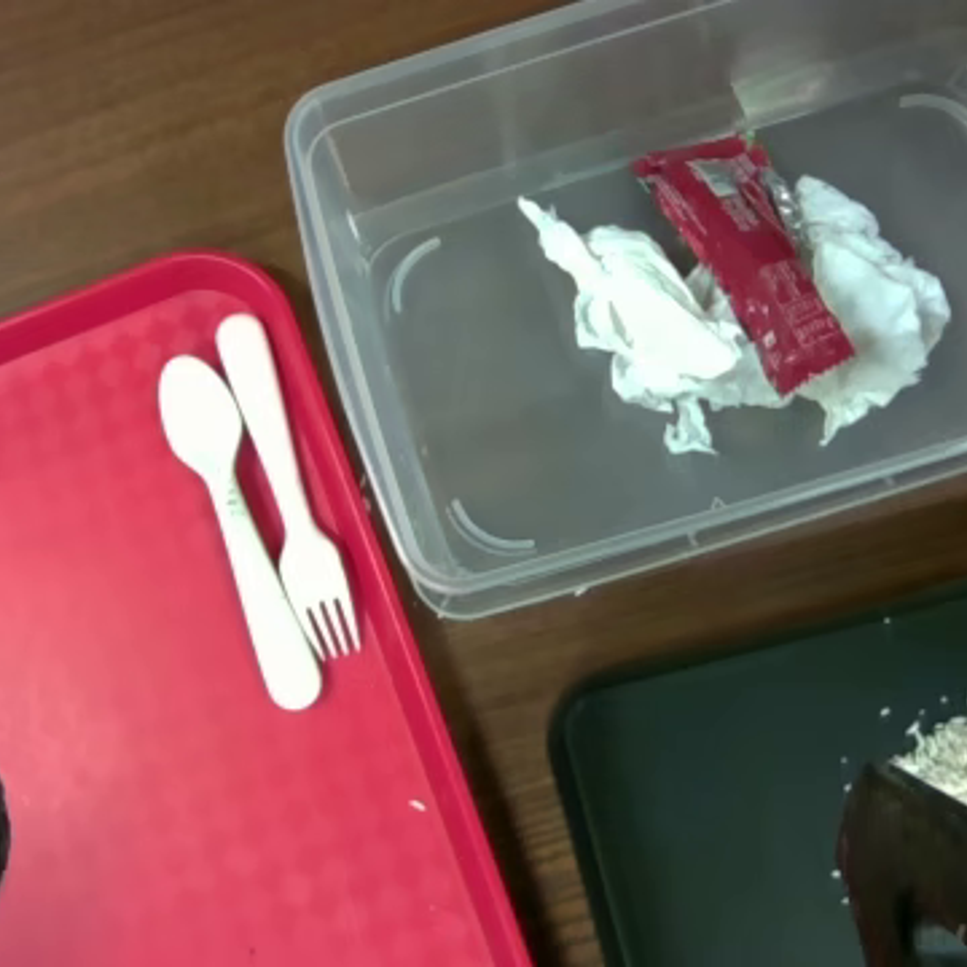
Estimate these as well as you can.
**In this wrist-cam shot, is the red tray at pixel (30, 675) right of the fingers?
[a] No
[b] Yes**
[a]

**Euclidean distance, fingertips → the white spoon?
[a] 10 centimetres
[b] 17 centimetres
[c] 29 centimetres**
[c]

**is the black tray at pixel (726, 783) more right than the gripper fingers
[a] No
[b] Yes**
[b]

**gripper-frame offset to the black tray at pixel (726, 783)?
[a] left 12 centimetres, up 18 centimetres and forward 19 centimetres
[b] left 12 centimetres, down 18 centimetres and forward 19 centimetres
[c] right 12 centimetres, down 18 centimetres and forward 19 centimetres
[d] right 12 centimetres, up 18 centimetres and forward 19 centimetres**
[c]

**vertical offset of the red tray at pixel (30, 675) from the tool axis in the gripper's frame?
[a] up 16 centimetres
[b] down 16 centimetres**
[b]

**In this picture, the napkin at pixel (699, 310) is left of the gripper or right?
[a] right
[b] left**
[a]

